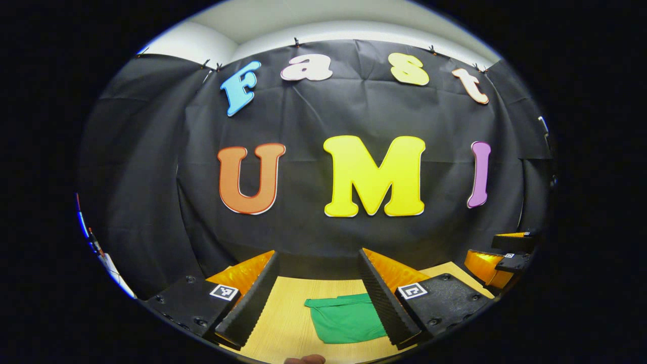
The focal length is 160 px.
At what distance from the camera does the spot at (x=276, y=145) appear?
Answer:
50.5 cm
Need depth of the spot at (x=384, y=196) from the camera.
Answer:
44.9 cm
How far does the camera sit from the spot at (x=437, y=124)?
Answer:
42.0 cm
Depth estimate for the spot at (x=441, y=166), please.
Answer:
43.0 cm
Work out how far the spot at (x=287, y=180) is from the spot at (x=276, y=145).
Answer:
13.9 cm
Distance of the spot at (x=373, y=68) from the lens?
Answer:
45.8 cm
please estimate depth for the spot at (x=287, y=180)
Answer:
49.6 cm
